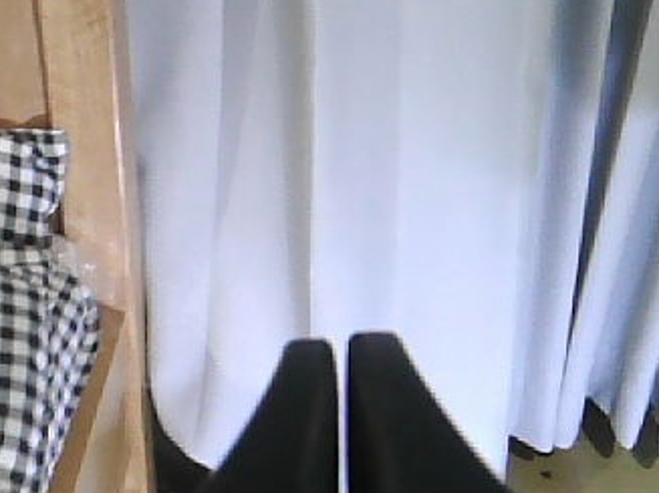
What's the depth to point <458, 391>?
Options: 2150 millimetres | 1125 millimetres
1125 millimetres
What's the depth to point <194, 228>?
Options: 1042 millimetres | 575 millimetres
1042 millimetres
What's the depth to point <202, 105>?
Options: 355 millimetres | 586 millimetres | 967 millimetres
967 millimetres
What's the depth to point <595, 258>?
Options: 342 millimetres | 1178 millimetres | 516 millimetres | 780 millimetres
1178 millimetres
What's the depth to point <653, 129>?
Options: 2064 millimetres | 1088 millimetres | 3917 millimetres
1088 millimetres
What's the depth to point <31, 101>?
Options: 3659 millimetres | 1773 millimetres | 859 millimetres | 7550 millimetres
859 millimetres
